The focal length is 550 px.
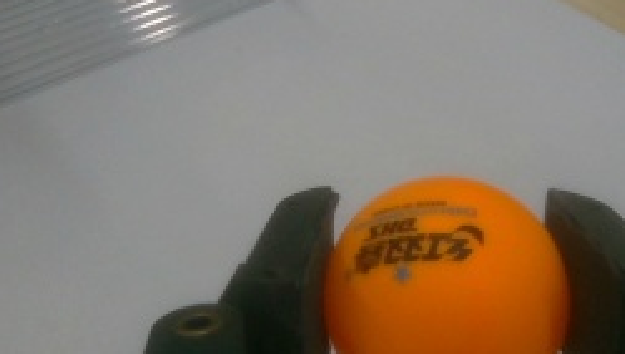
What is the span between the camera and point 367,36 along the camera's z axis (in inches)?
11.34

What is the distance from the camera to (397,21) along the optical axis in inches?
11.61

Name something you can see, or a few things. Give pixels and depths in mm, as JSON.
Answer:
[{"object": "orange ping-pong ball", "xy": [443, 297], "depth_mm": 68}]

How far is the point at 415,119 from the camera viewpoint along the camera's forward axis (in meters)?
0.243

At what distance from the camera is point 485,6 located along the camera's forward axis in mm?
301

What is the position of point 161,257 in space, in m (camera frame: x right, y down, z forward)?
(-0.053, 0.029, 0.205)

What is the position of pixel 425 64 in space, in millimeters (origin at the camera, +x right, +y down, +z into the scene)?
(57, -56, 269)

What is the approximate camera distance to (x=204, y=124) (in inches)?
9.88

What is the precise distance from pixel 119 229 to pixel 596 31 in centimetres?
25.4

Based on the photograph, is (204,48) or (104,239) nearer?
(104,239)

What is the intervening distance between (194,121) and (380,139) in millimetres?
83

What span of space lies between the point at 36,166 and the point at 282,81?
0.110 meters

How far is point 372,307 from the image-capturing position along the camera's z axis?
72 mm

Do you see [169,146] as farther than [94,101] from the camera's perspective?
No

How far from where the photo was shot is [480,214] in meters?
0.074

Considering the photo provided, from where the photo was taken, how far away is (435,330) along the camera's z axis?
68 mm

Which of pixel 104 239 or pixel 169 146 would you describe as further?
pixel 169 146

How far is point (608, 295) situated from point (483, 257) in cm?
1.8
